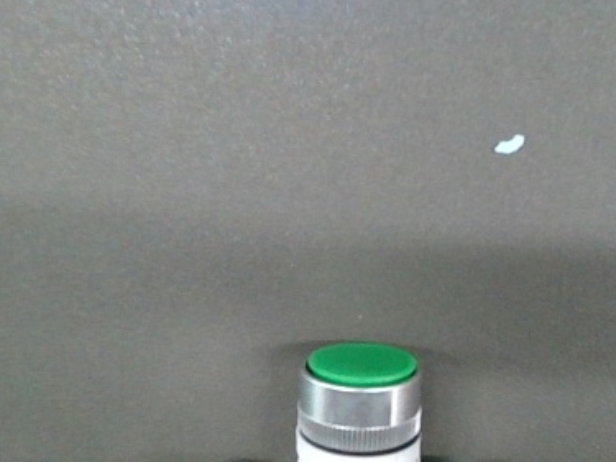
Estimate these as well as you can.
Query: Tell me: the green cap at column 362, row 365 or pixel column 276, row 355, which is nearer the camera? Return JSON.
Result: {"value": "green cap at column 362, row 365"}
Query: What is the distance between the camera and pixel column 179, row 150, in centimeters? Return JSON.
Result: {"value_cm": 15.6}
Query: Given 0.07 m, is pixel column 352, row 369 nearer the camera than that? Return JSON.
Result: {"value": false}
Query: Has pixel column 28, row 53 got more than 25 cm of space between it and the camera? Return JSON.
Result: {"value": false}
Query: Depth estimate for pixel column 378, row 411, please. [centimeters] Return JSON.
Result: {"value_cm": 12.9}
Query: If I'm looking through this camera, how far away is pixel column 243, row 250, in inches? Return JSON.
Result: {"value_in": 6.2}
